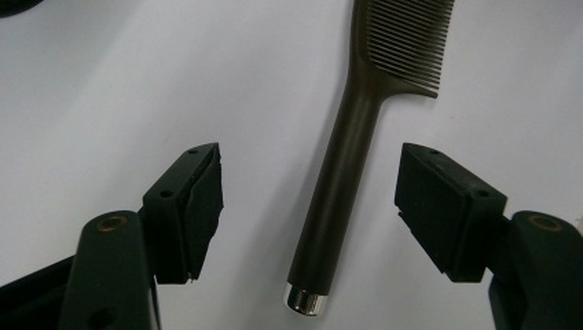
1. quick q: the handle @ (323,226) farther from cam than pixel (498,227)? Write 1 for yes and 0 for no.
1
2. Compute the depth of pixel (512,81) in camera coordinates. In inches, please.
~6.2 in
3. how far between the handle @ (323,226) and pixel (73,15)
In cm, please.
~16.7 cm
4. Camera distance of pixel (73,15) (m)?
~0.155 m
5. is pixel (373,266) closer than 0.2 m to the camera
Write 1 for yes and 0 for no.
1
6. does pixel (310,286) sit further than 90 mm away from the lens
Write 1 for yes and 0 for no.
1
